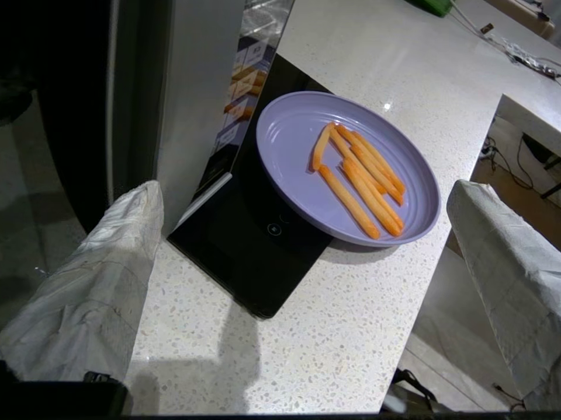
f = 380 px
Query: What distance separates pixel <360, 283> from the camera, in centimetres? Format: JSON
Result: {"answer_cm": 32.3}
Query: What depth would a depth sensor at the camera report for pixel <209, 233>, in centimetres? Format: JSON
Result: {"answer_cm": 29.3}
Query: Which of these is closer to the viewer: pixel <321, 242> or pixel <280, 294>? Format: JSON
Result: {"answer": "pixel <280, 294>"}
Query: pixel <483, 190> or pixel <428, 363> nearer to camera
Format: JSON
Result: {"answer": "pixel <483, 190>"}
